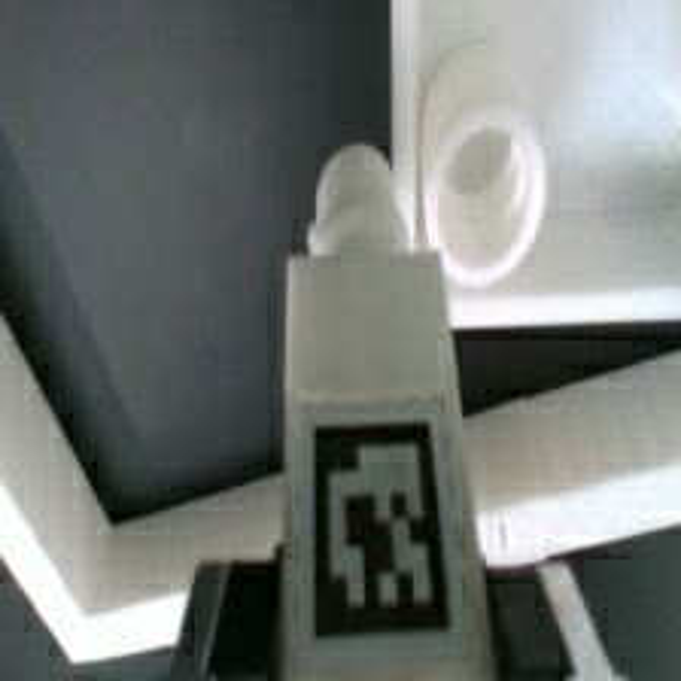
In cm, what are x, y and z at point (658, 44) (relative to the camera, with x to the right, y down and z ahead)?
(9.4, -4.9, 14.4)

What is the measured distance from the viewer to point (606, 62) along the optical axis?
0.481 feet

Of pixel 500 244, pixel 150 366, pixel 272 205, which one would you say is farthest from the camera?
pixel 150 366

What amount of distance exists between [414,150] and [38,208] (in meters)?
0.143

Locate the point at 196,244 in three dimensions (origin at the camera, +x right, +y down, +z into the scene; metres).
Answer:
(-0.057, -0.019, 0.182)

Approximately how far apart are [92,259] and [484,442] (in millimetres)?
161

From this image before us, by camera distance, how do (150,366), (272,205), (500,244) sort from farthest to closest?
(150,366) → (272,205) → (500,244)

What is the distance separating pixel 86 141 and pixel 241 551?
111 millimetres

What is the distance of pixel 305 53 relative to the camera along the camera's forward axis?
15.4cm

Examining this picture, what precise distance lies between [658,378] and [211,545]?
190 millimetres

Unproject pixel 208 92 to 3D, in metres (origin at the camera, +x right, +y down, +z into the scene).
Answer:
(-0.046, -0.045, 0.160)

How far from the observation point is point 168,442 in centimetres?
22.1

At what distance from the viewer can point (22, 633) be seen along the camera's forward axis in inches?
11.33

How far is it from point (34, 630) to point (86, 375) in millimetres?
138

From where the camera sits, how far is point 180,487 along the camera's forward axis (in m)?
0.232

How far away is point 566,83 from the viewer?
0.490 ft

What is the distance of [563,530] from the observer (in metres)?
0.184

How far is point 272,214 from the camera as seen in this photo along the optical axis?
6.91 inches

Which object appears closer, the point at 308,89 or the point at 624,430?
the point at 308,89

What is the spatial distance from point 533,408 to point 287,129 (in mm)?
117

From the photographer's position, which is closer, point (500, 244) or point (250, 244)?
point (500, 244)

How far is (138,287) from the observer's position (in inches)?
7.52
